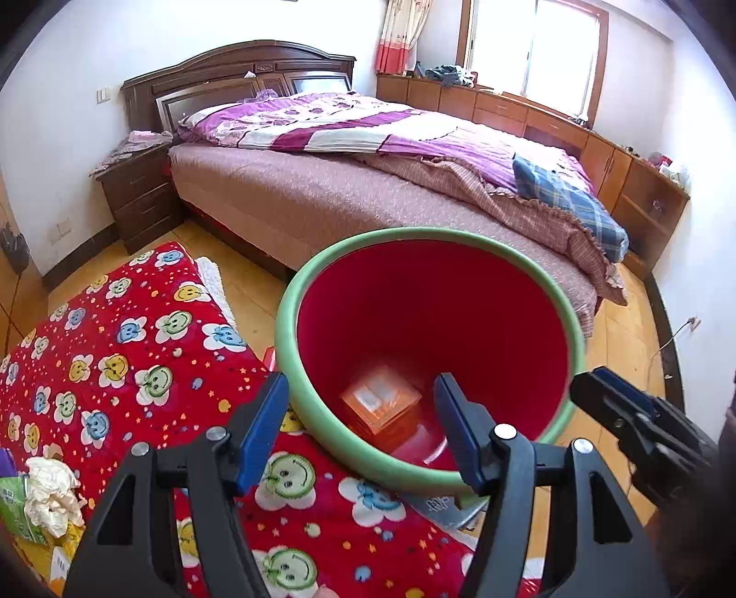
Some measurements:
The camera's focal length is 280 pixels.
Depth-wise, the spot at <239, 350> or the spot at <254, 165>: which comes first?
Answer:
spot at <239, 350>
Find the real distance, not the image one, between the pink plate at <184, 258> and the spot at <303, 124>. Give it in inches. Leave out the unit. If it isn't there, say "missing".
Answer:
missing
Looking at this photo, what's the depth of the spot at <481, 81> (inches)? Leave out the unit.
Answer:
86.0
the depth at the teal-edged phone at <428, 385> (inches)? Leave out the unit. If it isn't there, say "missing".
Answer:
missing
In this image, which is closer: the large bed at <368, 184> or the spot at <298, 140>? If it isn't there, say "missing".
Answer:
large bed at <368, 184>
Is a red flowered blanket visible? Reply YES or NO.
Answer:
YES
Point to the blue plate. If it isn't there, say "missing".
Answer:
missing
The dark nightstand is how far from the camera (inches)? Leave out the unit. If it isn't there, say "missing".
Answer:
41.3
